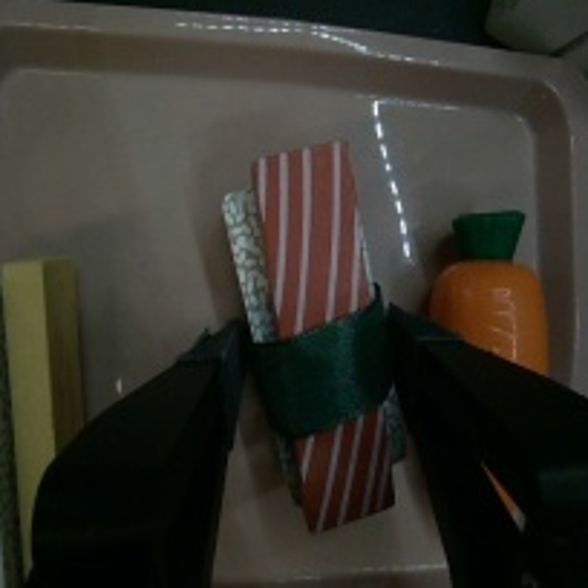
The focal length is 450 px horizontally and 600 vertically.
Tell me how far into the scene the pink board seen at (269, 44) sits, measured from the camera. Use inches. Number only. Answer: 5.1
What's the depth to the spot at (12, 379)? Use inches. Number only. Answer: 4.1
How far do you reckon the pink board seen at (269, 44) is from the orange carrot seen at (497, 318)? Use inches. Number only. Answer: 3.4
